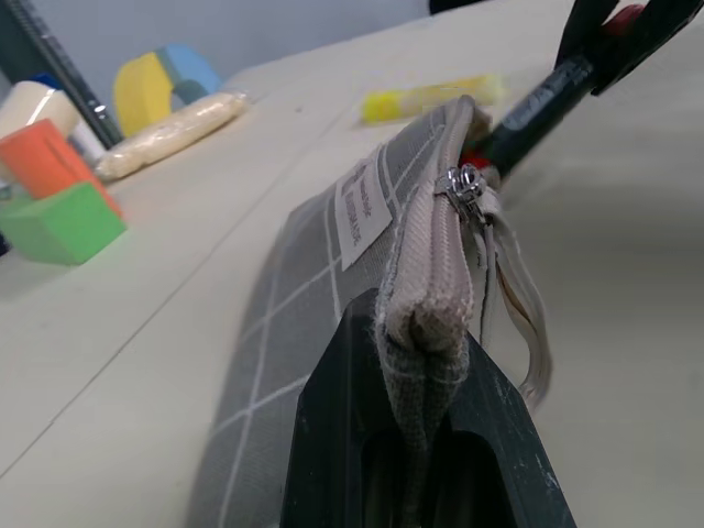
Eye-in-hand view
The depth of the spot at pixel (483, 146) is 6.6 inches.
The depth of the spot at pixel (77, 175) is 14.9 inches.
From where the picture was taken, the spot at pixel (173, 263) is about 11.8 inches away.
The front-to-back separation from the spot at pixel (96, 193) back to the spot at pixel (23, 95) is 2.4 inches.
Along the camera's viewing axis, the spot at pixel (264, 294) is 8.8 inches out.
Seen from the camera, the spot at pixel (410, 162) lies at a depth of 6.0 inches.
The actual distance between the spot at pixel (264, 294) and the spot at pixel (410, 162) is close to 4.3 inches.
